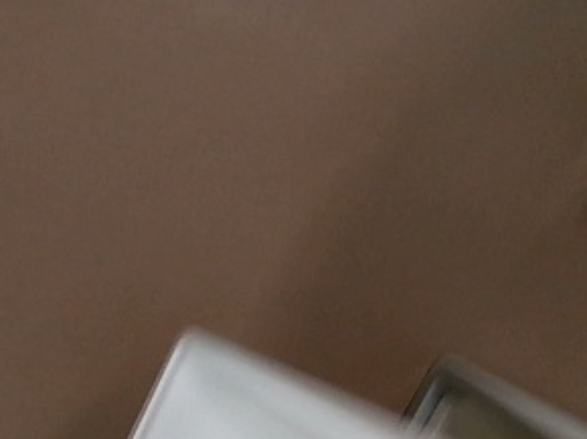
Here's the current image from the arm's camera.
Along the viewing direction, how far away is pixel (x=13, y=377)? No need to be exact. Tell me briefly.
=> Close to 391 millimeters.
Between pixel (x=444, y=7) and pixel (x=351, y=211), how far is it? No need to be exact. Answer in a sentence.
=> The distance is about 110 millimeters.
What's the distance from my viewpoint to pixel (x=351, y=211)? No need to be exact. Tell me briefly.
=> About 412 millimeters from the camera.
Tell me the distance from the viewpoint to pixel (x=213, y=7). No need to be exact. Tell me briefly.
=> Roughly 387 millimeters from the viewpoint.
What's the range from the camera to pixel (x=444, y=7)? No need to be exact. Tell me briefly.
=> Somewhere near 407 millimeters.
I want to know how far pixel (x=539, y=261) is from the camera. No need to be exact. Tell me briefly.
=> Roughly 433 millimeters from the viewpoint.
Measure pixel (x=539, y=261) to pixel (x=213, y=7), straight line. No need to be exact. Answer in a sentence.
=> I get 217 millimeters.
